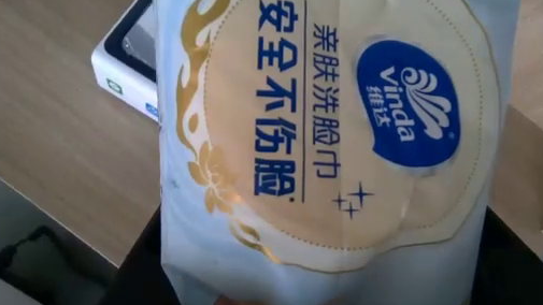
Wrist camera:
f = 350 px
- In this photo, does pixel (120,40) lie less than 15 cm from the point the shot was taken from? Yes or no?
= no
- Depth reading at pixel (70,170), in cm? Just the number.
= 34.8
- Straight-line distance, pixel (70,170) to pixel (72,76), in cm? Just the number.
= 10.3
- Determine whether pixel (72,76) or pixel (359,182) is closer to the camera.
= pixel (359,182)
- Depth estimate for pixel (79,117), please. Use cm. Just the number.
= 36.4
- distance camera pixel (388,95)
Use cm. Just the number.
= 6.6
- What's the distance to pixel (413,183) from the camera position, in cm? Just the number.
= 6.5
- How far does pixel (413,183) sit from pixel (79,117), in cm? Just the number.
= 37.9
